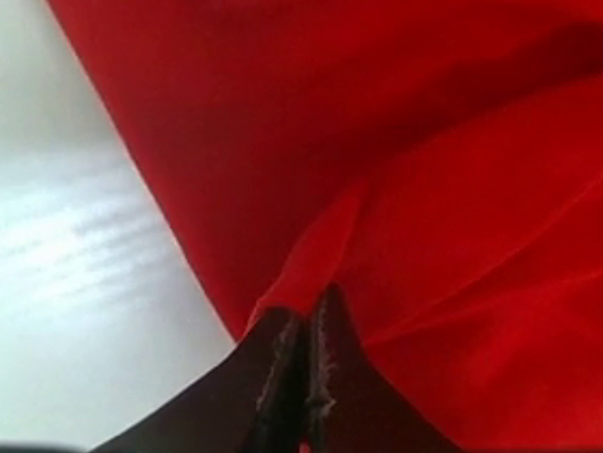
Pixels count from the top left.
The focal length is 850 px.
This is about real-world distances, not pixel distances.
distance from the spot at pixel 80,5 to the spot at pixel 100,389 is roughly 86 millimeters
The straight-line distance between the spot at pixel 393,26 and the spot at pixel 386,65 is 8 millimeters.
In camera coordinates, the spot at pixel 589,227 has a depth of 167 millimeters.
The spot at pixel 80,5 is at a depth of 143 millimeters.
